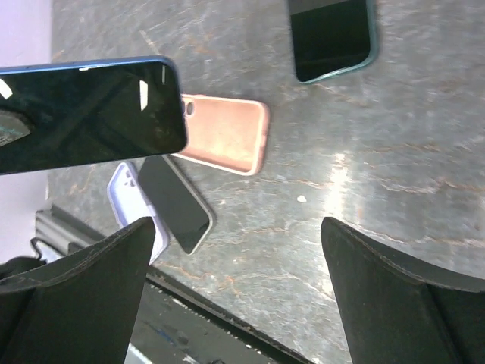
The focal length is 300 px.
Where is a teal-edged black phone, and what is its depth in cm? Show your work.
Pixel: (333, 34)
Opposite edges: (292, 42), (377, 37)
Apparent size = sqrt((377 - 292)**2 + (42 - 37)**2) = 85 px
Real size ~ 7.4 cm
Depth = focal length * real size / apparent size = 300 * 7.4 / 85 = 26.1 cm
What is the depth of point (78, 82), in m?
0.17
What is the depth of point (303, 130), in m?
0.27
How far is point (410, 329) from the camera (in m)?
0.07
